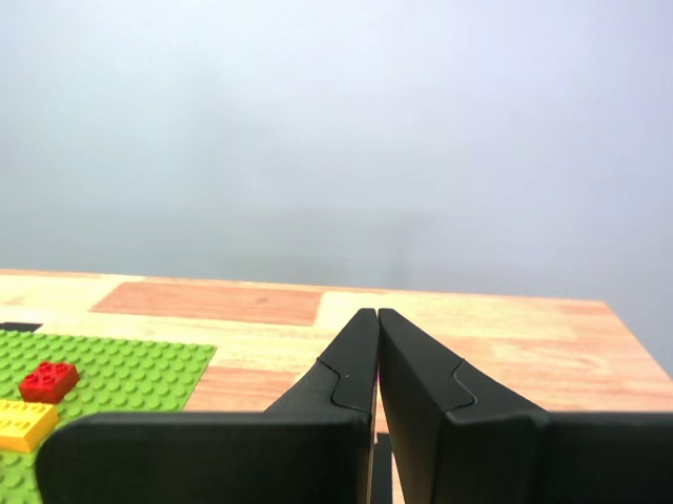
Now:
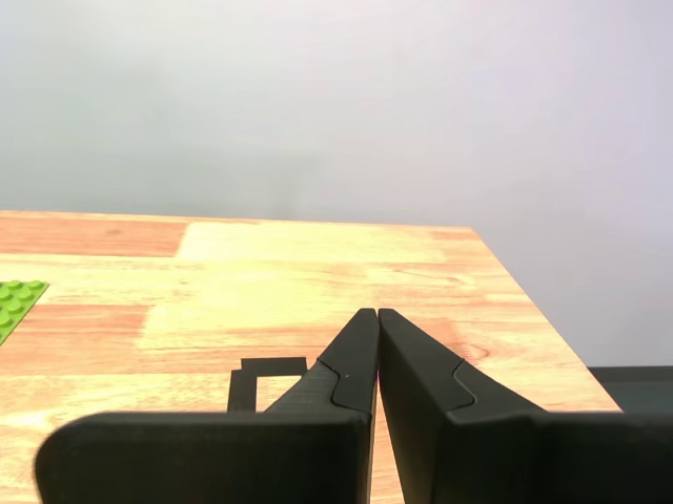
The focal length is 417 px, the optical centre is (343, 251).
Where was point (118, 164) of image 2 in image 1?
[255, 225]
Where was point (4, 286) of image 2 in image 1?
[186, 348]
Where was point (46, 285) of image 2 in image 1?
[215, 348]
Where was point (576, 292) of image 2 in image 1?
out of view
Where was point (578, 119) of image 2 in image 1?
out of view
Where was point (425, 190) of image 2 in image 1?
[546, 246]
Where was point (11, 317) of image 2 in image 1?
[192, 377]
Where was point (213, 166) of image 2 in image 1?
[336, 225]
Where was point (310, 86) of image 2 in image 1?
[427, 150]
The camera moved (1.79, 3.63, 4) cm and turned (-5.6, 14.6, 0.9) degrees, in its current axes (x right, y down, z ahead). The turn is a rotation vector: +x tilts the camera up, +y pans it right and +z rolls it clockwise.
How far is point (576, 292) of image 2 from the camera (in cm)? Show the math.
Match in image 1: out of view, so can't triangulate
Estimated depth: about 129.0 cm
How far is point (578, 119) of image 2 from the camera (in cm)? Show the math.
Match in image 1: out of view, so can't triangulate
Estimated depth: about 101.5 cm
